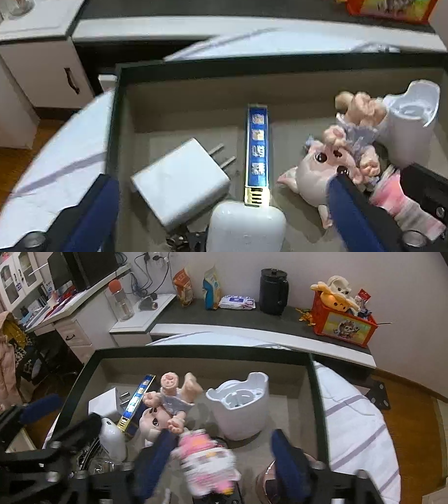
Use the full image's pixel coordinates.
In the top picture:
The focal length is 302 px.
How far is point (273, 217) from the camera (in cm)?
15.5
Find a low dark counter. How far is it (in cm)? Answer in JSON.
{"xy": [253, 2], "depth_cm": 86.1}
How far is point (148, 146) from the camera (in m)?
0.21
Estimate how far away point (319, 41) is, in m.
0.30
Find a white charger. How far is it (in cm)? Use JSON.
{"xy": [178, 190], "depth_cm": 17.1}
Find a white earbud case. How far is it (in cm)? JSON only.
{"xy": [245, 236], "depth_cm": 15.3}
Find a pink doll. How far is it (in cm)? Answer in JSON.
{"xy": [345, 160], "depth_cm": 16.5}
